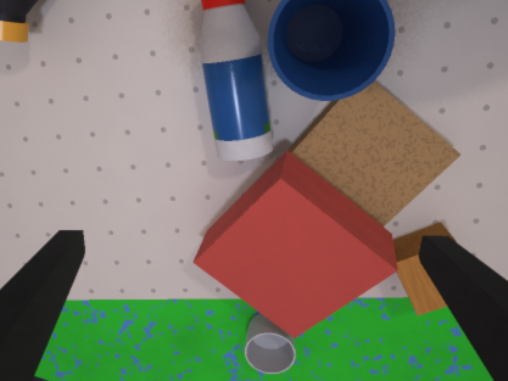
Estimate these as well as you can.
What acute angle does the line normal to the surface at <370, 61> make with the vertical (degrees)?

84 degrees

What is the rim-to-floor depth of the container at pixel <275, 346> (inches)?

1.1 inches

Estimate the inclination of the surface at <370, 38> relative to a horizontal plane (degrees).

84 degrees

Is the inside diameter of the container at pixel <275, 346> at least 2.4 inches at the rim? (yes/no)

no

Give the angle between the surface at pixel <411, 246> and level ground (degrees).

90 degrees

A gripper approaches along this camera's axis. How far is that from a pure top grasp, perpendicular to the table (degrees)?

22 degrees

